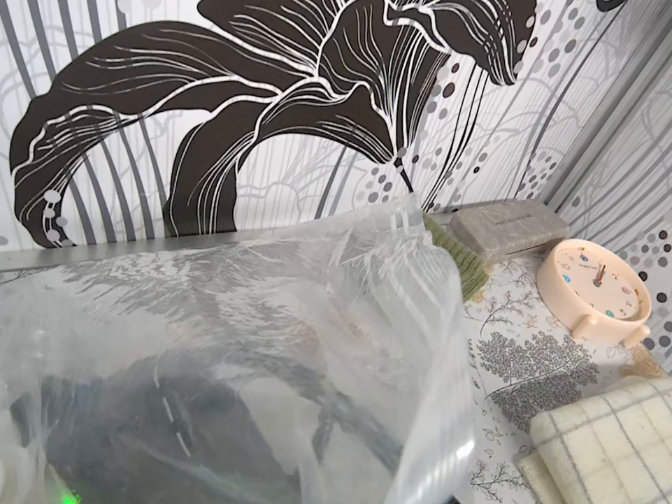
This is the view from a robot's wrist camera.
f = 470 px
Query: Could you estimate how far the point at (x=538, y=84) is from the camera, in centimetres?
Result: about 56.3 cm
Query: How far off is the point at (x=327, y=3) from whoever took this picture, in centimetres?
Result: about 40.4 cm
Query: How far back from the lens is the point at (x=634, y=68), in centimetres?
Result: about 58.8 cm
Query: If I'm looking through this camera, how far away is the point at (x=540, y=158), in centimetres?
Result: about 65.6 cm
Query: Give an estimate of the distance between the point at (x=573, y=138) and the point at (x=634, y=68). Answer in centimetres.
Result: about 10.0 cm
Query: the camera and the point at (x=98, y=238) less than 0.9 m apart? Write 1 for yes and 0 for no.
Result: 1
